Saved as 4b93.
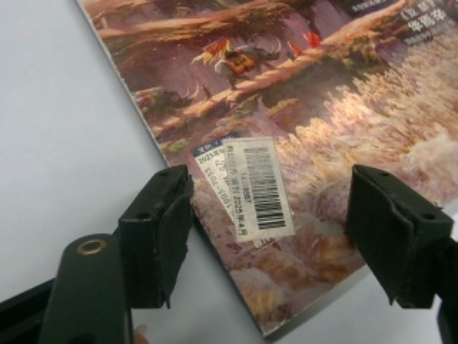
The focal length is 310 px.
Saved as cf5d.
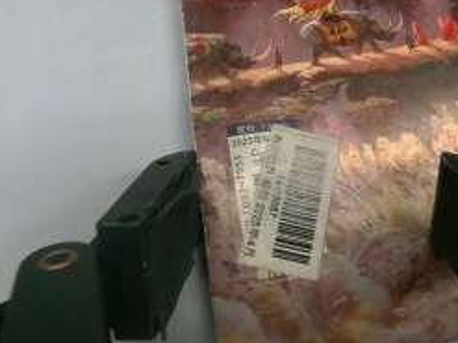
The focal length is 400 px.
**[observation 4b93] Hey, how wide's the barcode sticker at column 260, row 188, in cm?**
around 1.7 centimeters

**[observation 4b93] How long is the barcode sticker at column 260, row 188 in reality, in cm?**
around 3.5 centimeters

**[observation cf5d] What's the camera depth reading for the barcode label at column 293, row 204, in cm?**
around 9.8 centimeters

